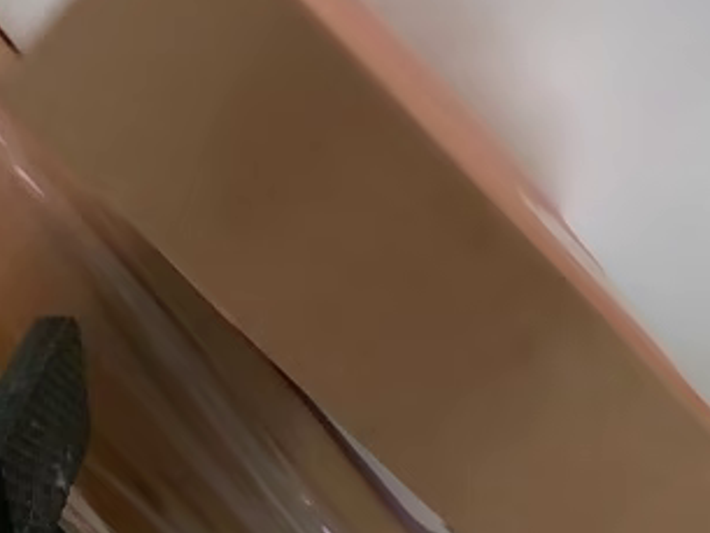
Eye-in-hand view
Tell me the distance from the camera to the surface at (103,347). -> 0.307 m.
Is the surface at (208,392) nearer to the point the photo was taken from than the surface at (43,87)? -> No.
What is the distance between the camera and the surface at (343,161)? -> About 0.181 m from the camera.
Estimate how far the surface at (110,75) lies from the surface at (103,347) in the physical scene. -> Estimated: 0.148 m.
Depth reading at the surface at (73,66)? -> 0.175 m from the camera.
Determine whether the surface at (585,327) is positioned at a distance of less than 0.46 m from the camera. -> Yes.
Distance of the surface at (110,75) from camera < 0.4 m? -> Yes.
